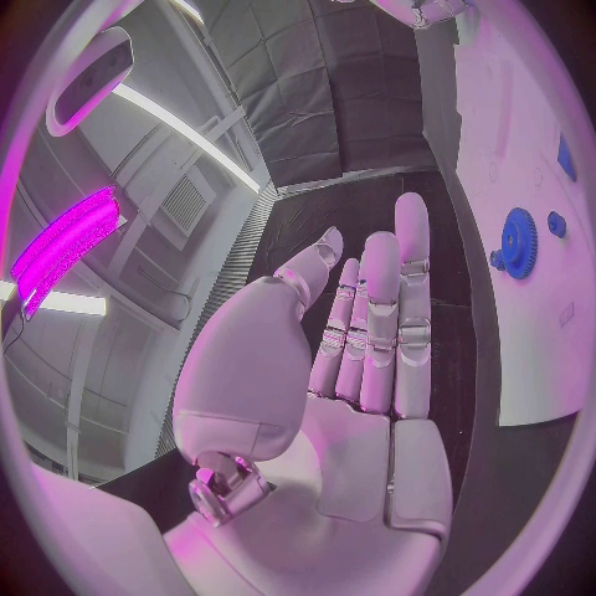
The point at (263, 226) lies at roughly 1.354 metres from the camera.
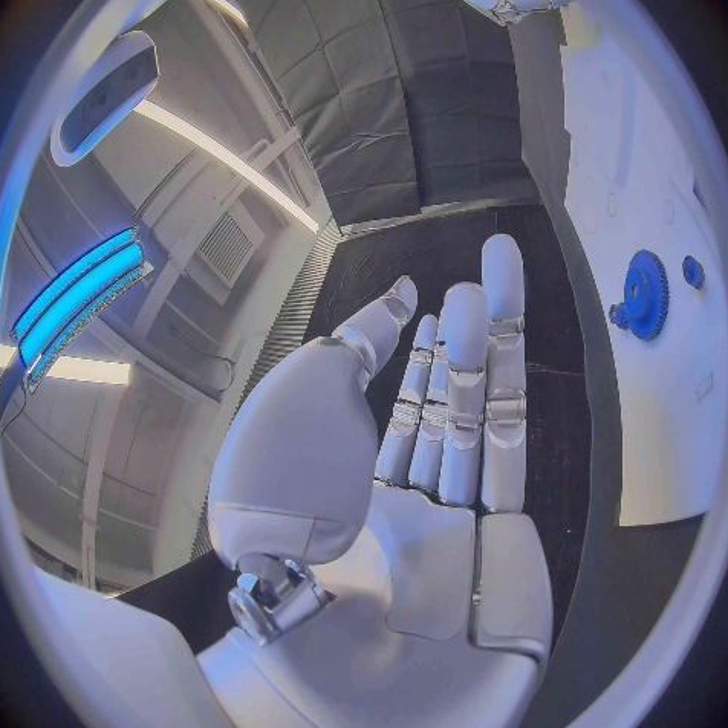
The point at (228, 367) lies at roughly 1.406 metres from the camera.
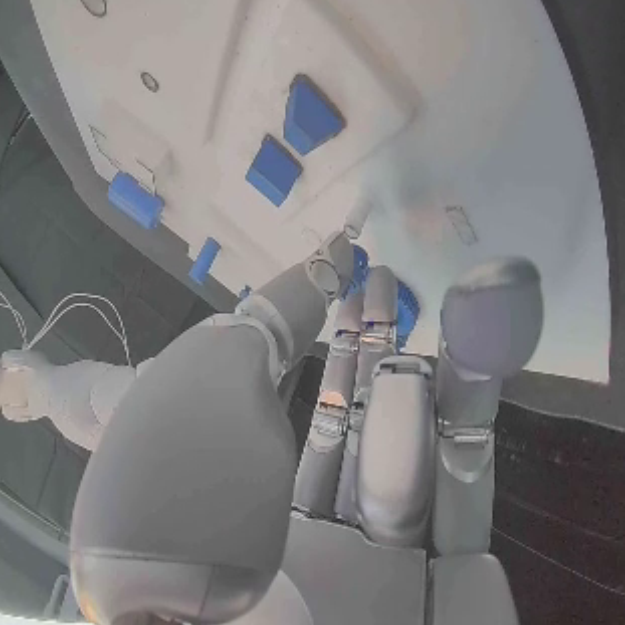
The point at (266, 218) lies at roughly 0.195 metres from the camera.
